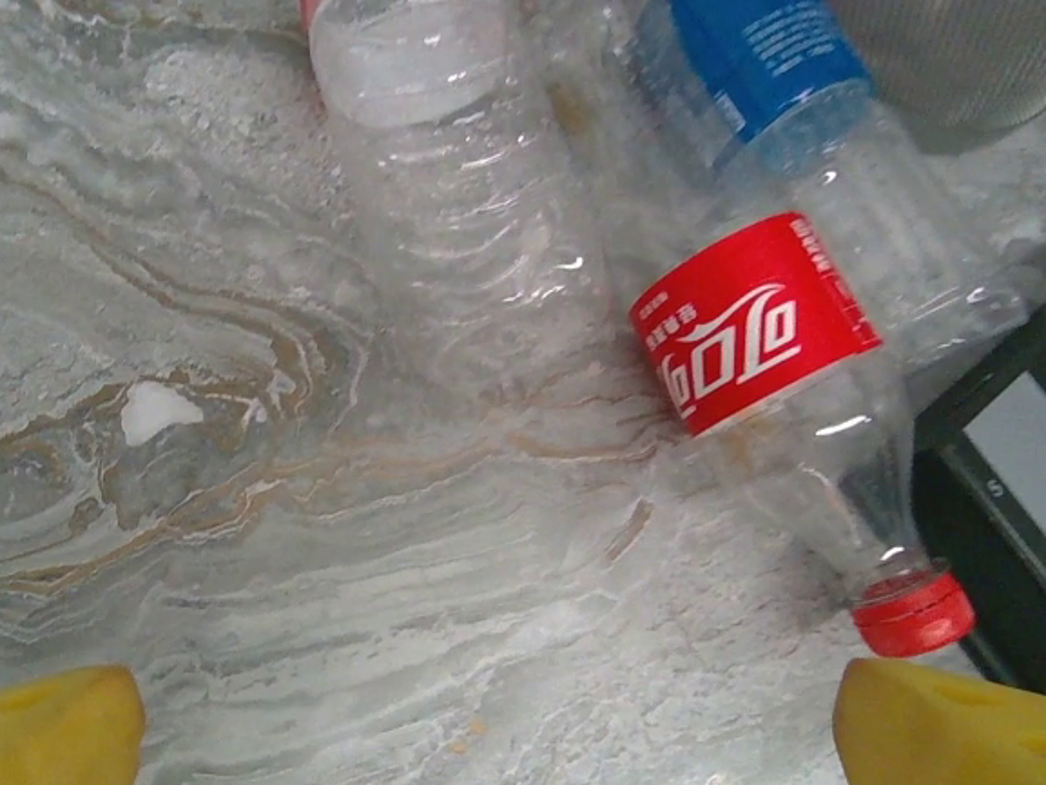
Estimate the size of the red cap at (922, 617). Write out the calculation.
Actual span ≈ 2.9 cm
Edges: (866, 641), (966, 599)
Apparent span = √((966 − 866)² + (641 − 599)²) = 108 px
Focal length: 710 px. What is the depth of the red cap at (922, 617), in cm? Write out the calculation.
Depth = focal length × actual span ÷ apparent span = 710 × 2.9 ÷ 108 = 19.1 cm
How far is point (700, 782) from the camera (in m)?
0.209
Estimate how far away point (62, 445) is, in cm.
19.4
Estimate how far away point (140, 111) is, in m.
0.231
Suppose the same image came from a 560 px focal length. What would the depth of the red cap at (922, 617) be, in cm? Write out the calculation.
Depth = focal length × actual span ÷ apparent span = 560 × 2.9 ÷ 108 = 15.0 cm
